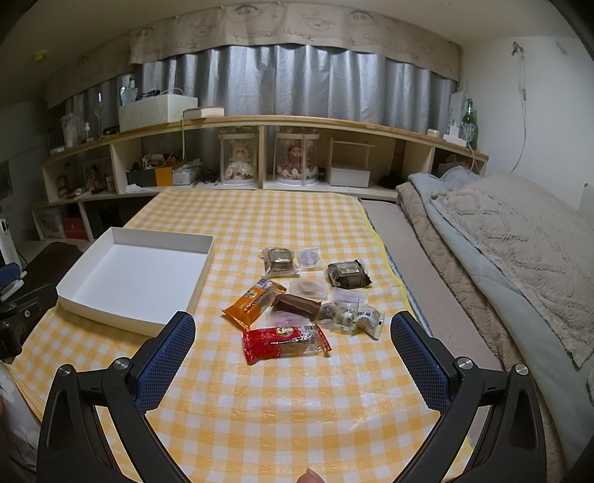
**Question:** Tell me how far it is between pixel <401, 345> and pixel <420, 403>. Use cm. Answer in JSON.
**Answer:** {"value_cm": 27.3}

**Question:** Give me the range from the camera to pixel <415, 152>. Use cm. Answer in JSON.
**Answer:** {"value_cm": 95.0}

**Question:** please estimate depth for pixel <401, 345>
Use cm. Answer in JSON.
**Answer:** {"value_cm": 9.6}

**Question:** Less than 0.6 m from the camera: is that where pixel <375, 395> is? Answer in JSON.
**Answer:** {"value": true}

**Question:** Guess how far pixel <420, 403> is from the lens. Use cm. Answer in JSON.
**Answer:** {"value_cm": 24.7}

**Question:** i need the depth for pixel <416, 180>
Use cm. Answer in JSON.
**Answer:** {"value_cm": 79.9}

